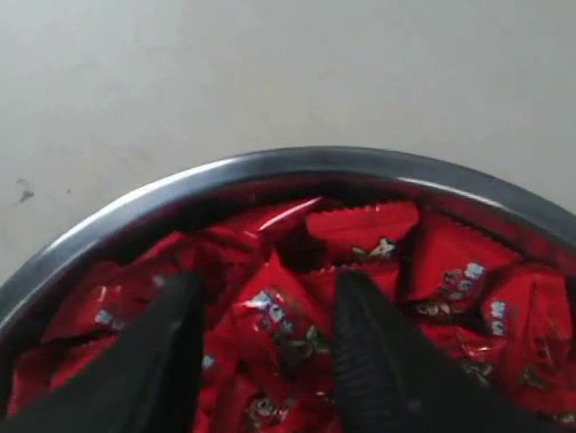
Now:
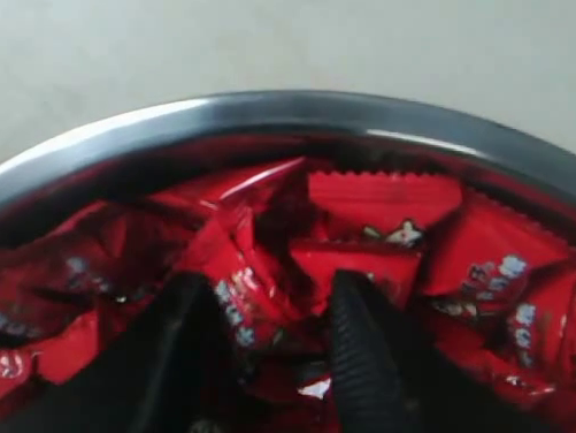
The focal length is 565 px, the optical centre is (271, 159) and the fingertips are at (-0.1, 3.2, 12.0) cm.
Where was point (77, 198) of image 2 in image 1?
[157, 231]
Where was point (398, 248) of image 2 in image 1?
[379, 260]
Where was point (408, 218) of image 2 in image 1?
[383, 235]
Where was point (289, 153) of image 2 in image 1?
[309, 192]
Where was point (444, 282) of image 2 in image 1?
[424, 287]
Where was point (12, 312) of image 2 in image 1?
[116, 312]
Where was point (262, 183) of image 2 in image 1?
[290, 216]
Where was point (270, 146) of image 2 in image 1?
[295, 187]
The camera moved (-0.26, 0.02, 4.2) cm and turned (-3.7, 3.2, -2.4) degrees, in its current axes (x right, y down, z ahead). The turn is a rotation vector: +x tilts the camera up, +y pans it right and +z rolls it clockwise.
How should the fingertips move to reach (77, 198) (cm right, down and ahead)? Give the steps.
Same point in image 1: (157, 231)
Lens distortion: small
Corrected for the turn = (157, 231) rotated by (3.7, -3.2, 2.4) degrees = (122, 189)
Parallax in x = 122 - 77 = 45 px
Pixels from centre = 122 - 271 = -149 px
Depth = (focal length * move right - pixels from centre * move ahead) / parallax = (565 * (-0.26) - (-149) * 4.2) / 45 = (-146.9 - (-625.8)) / 45 = 478.9 / 45 = 10.6 cm
Right of the camera = (x - centre x) * depth / focal length = (77 - 271) * 10.6 / 565 = -3.6 cm
Down from the camera = (y - centre y) * depth / focal length = (198 - 159) * 10.6 / 565 = 0.7 cm
From the fingertips = (right, down, depth) - fingertips = (-3.6, 0.7, 10.6) - (-0.1, 3.2, 12.0) = (-3.5, -2.5, -1.4) cm
Is that point where the fingertips would close? no
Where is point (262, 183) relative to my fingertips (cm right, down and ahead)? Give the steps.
Same point in image 1: (290, 216)
Lens distortion: small
Corrected for the turn = (290, 216) rotated by (3.7, -3.2, 2.4) degrees = (257, 179)
Parallax in x = 257 - 262 = -5 px, too small to triangulate
Estimated depth: about 11.7 cm
Right of the camera = (x - centre x) * depth / focal length = (262 - 271) * 11.7 / 565 = -0.2 cm
Down from the camera = (y - centre y) * depth / focal length = (183 - 159) * 11.7 / 565 = 0.5 cm
From the fingertips = (right, down, depth) - fingertips = (-0.2, 0.5, 11.7) - (-0.1, 3.2, 12.0) = (-0.1, -2.7, -0.3) cm
Is that point where the fingertips would close? no
